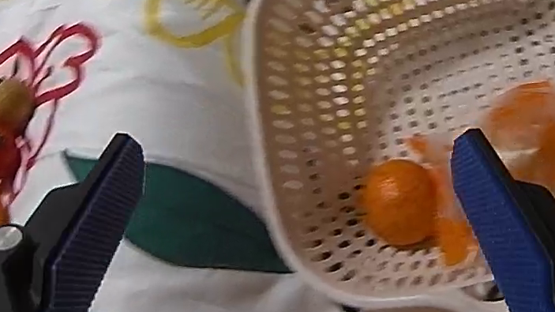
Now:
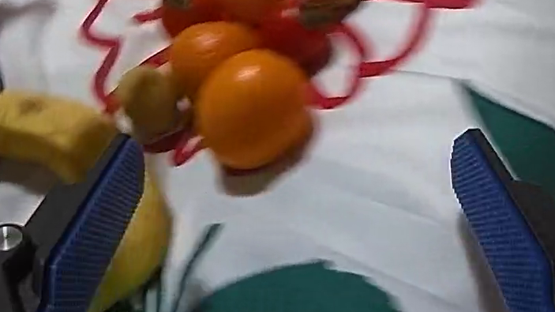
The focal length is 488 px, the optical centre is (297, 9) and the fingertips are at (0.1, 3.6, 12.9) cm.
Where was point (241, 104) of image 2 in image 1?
out of view
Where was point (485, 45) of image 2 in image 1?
[84, 114]
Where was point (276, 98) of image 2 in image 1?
out of view
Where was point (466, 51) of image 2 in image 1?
[71, 125]
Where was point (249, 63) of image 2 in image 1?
out of view
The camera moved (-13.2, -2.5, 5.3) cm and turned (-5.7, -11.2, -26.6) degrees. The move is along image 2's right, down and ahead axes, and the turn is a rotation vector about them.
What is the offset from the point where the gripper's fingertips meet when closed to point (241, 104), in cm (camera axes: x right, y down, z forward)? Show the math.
Match in image 1: out of view, so can't triangulate
Depth by eye ≈ 15.5 cm
Right of the camera = (x - centre x) * depth / focal length = (241 - 297) * 15.5 / 488 = -1.8 cm
Down from the camera = (y - centre y) * depth / focal length = (104 - 9) * 15.5 / 488 = 3.0 cm
From the fingertips = (right, down, depth) - fingertips = (-1.8, 3.0, 15.5) - (0.1, 3.6, 12.9) = (-1.9, -0.6, 2.6) cm
Between the fingers? no
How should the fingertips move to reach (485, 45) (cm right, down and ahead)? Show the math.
Match in image 1: (84, 114)
Lens distortion: too large to triangulate
Depth by eye ≈ 16.9 cm
Right of the camera ≈ 6.9 cm
Down from the camera ≈ 1.3 cm
From the fingertips = (right, down, depth) - fingertips = (6.9, 1.3, 16.9) - (0.1, 3.6, 12.9) = (6.8, -2.3, 4.0) cm
Between the fingers? no
